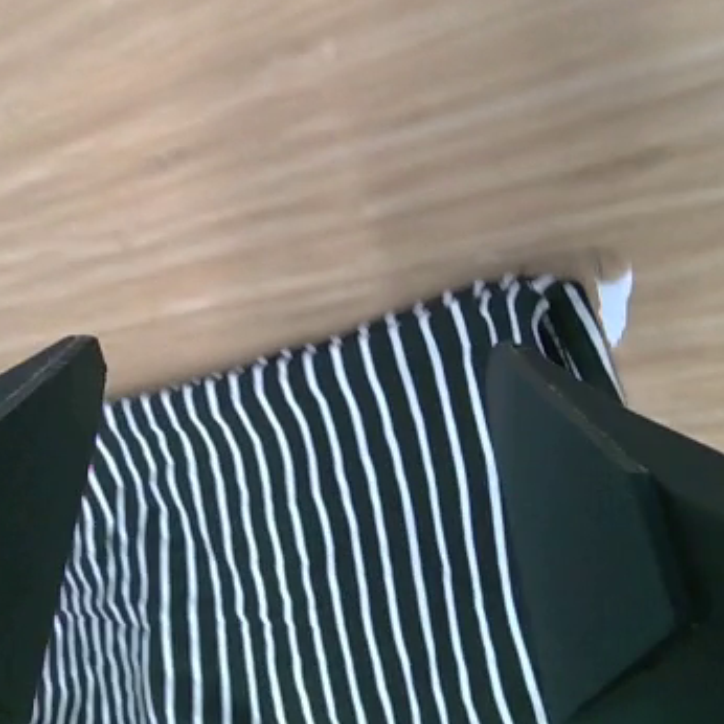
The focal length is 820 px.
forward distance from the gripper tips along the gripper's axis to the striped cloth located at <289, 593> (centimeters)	0.7
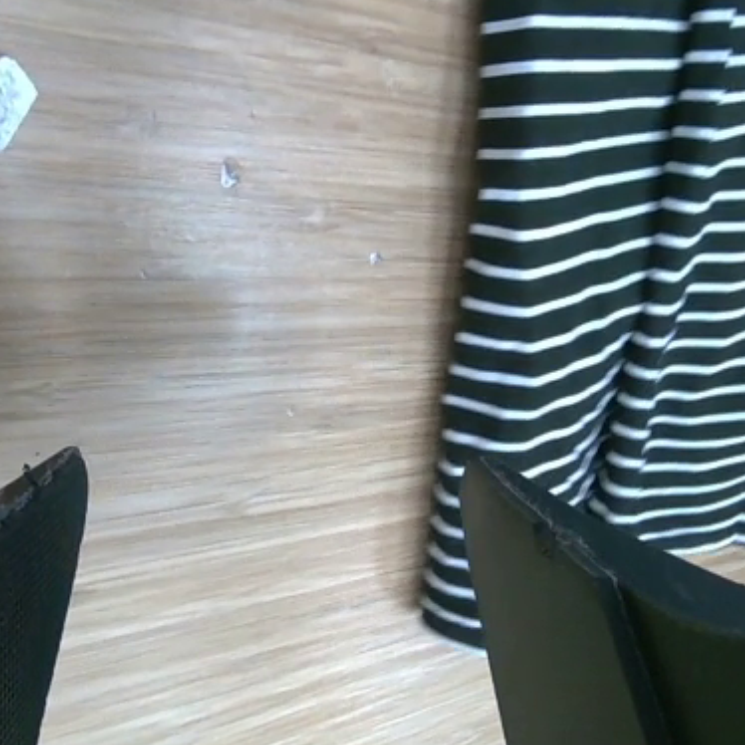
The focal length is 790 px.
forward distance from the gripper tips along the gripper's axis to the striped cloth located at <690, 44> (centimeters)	11.3
